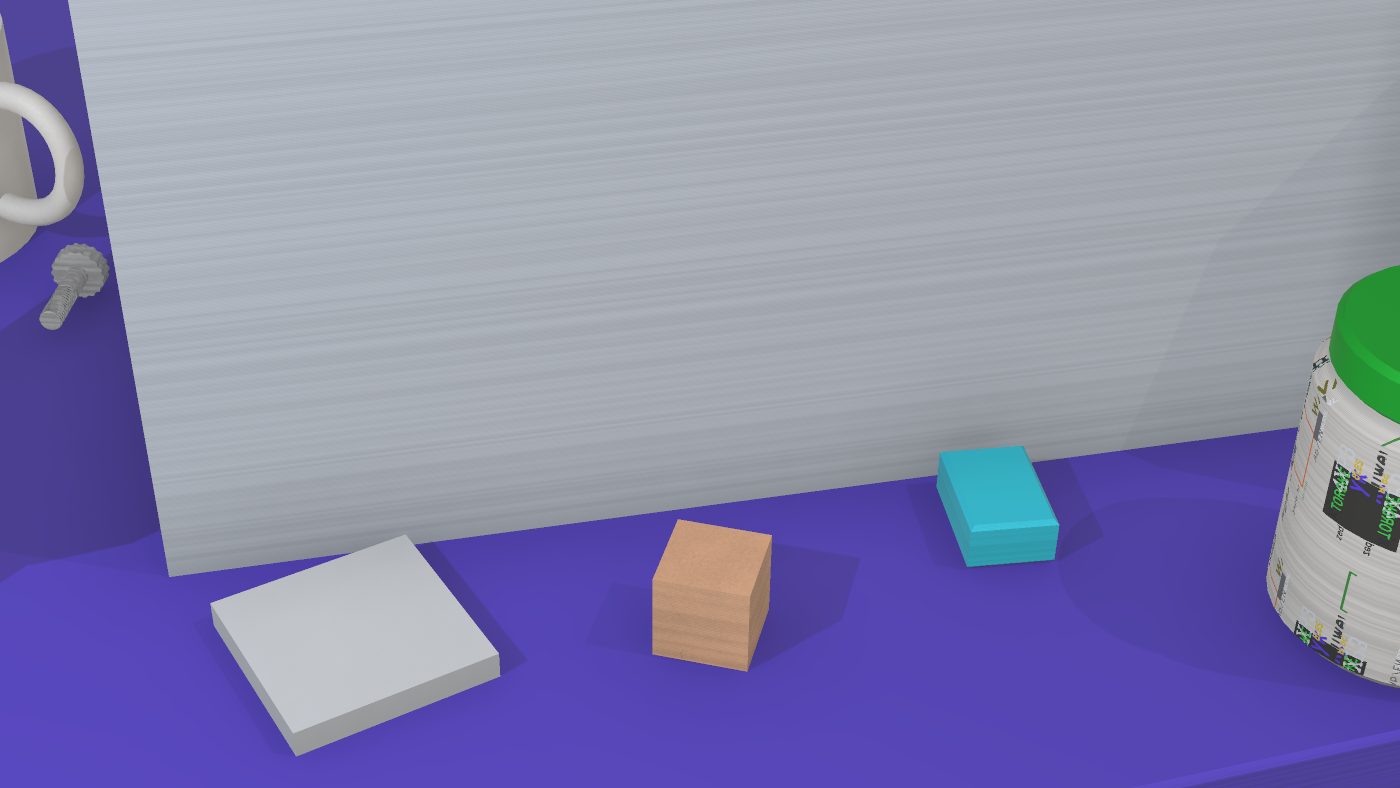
Taking the spot at pixel (506, 335) as the reference, the bolt at (73, 281) is farther away by 134mm.
The cube at (711, 595) is at a depth of 582mm.
The camera depth at the block at (997, 506) is 633mm.
The distance from the camera to the spot at pixel (1220, 467) comes out to 678mm.
